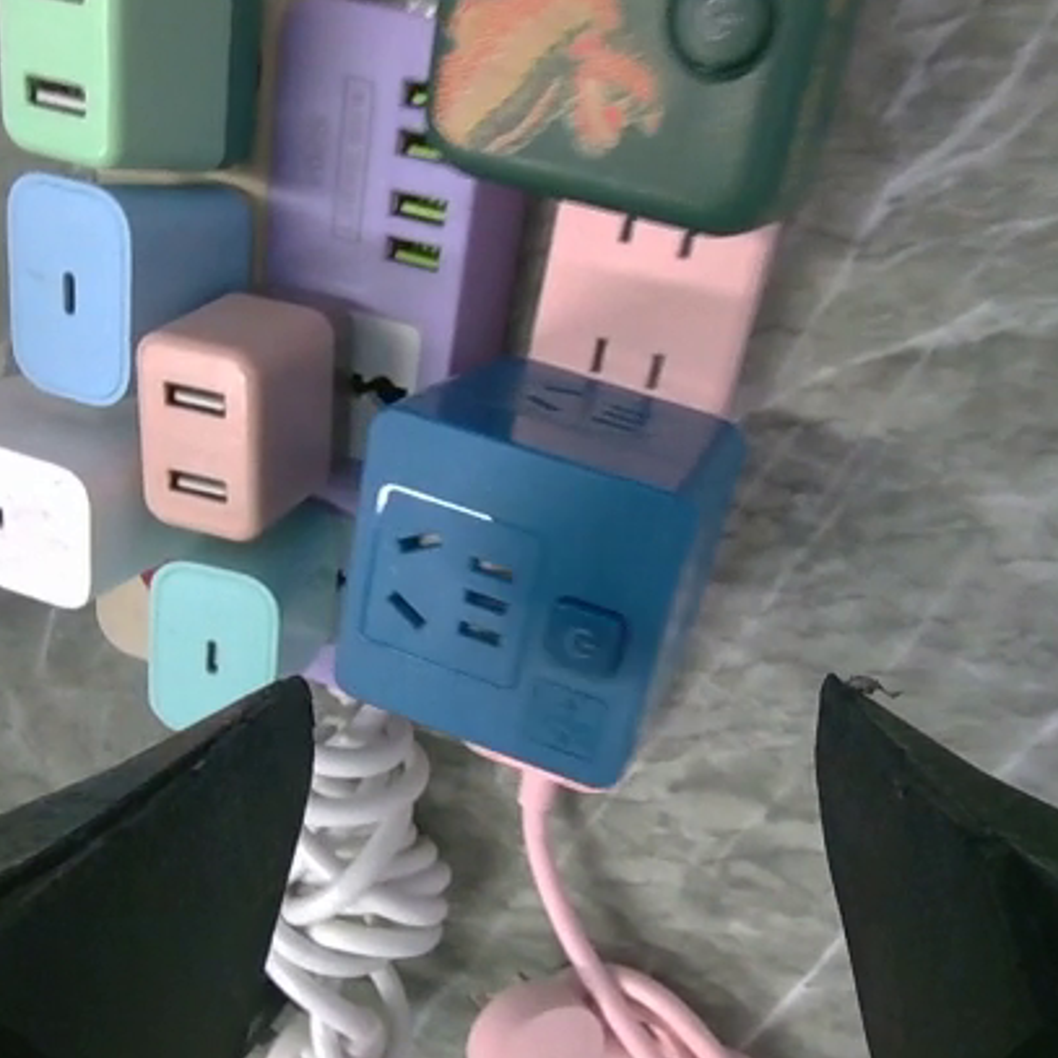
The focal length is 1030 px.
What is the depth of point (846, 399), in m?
0.236
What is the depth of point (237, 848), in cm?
12.0
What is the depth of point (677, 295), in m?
0.210
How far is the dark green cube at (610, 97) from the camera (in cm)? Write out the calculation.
Actual size ≈ 5.7 cm
Opposite edges: (432, 97), (820, 97)
Size in the image = 820 − 432 = 388 px
Depth = focal length × actual size / size in the image = 1030 × 5.7 / 388 = 15.1 cm
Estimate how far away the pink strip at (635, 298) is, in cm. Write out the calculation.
Actual size ≈ 4.5 cm
Opposite edges: (543, 279), (752, 322)
Size in the image = √((752 − 543)² + (322 − 279)²) = 213 px
Depth = focal length × actual size / size in the image = 1030 × 4.5 / 213 = 21.8 cm
